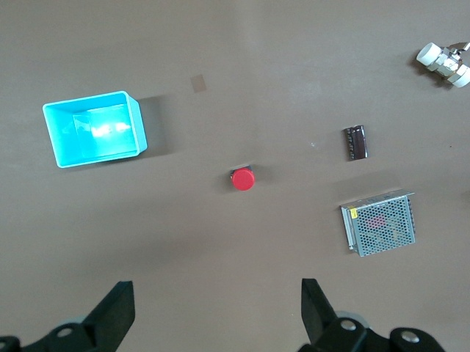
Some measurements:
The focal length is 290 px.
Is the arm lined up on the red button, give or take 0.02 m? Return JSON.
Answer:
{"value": false}
